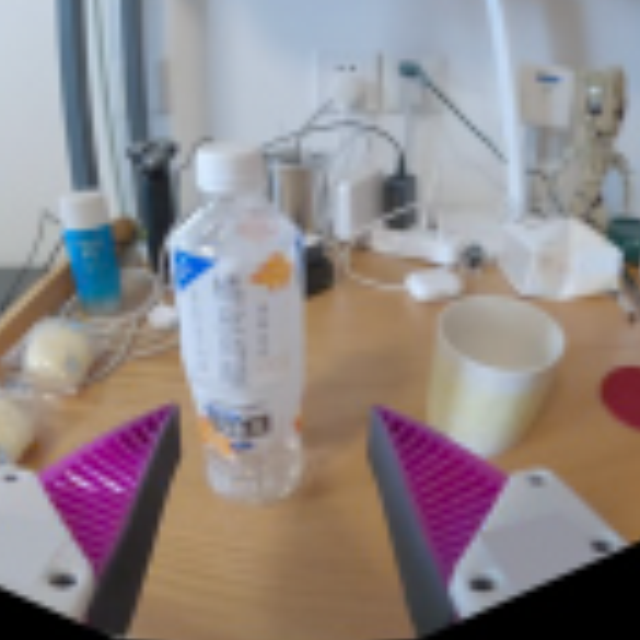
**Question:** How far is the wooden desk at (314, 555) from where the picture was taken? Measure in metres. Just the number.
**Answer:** 0.269

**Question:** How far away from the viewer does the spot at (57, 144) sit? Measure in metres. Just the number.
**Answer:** 0.675

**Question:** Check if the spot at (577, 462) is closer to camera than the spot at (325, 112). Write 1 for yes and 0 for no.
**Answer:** 1

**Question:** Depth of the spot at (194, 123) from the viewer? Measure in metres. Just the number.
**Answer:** 0.616

